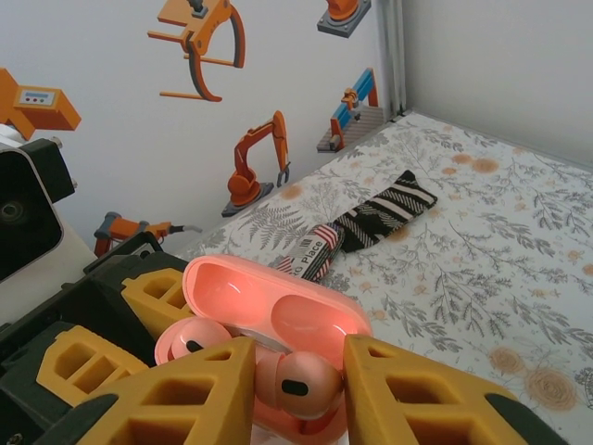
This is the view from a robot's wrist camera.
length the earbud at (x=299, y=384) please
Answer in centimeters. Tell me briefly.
The real-world length of the earbud at (x=299, y=384) comes to approximately 2.1 centimeters.
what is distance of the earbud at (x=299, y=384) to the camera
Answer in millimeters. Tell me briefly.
The earbud at (x=299, y=384) appears at a camera distance of 85 millimeters.
